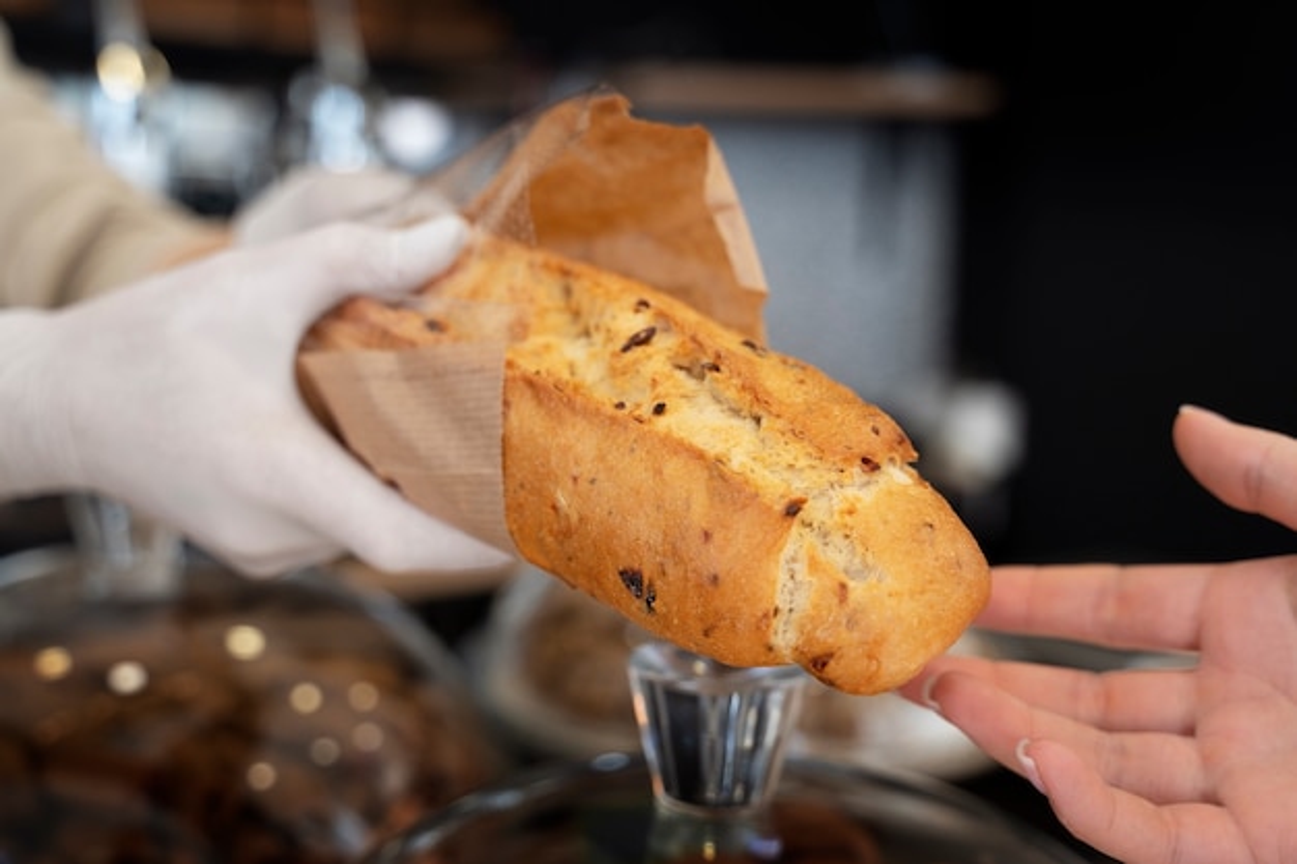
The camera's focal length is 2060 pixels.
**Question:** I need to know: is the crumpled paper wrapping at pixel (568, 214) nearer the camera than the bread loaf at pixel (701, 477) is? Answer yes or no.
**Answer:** No

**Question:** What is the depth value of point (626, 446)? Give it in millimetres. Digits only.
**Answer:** 534

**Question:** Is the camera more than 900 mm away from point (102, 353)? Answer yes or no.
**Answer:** No

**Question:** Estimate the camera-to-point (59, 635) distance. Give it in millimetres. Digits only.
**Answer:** 719

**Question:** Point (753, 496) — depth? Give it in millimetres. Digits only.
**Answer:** 504

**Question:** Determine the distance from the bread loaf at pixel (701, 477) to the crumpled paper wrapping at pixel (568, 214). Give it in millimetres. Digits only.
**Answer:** 145

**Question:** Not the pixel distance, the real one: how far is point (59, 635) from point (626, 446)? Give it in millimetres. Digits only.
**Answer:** 280

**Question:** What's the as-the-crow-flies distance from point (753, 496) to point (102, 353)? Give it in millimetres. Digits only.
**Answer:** 264

